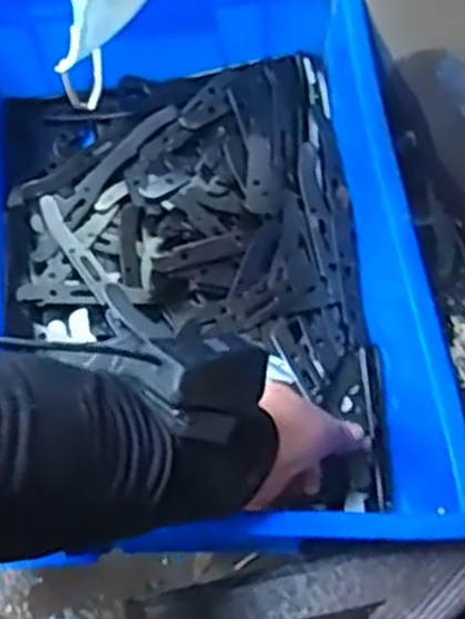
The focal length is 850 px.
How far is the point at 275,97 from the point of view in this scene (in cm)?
67.2

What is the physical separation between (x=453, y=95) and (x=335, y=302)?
165 millimetres

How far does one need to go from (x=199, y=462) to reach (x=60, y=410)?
3.45 inches

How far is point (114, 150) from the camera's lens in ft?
2.181

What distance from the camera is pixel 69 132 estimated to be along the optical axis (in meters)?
0.709

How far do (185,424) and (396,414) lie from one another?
0.845ft

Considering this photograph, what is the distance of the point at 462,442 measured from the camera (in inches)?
20.35

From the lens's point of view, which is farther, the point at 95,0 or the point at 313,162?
the point at 313,162

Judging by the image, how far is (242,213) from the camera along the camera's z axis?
0.641m

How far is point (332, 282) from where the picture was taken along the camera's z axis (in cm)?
62.5

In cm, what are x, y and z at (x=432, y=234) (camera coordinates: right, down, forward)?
(14.0, -5.3, 62.6)

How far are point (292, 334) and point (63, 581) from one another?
73.7 cm

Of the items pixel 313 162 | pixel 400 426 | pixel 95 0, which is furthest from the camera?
pixel 313 162

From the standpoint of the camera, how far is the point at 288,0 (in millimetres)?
650

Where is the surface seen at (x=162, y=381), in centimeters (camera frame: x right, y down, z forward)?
(-2.9, 3.0, 34.7)

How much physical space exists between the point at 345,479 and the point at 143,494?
0.802ft

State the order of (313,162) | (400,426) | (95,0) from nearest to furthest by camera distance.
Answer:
(95,0), (400,426), (313,162)

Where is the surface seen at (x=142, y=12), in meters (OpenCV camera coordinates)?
(-0.070, -0.224, 0.646)

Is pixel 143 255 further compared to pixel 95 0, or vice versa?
pixel 143 255

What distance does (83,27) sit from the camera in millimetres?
375

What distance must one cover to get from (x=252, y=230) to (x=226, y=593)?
258mm

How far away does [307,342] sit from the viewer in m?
0.611
